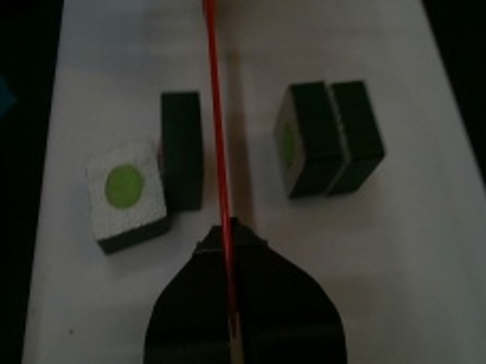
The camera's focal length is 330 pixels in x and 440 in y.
(1) Work out how far the double block at (331,137) is from the camera's viewpoint.
Solution: 0.161m.
(2) Determine whether the slice at (180,141) is wider than 0.03m.
Solution: No.
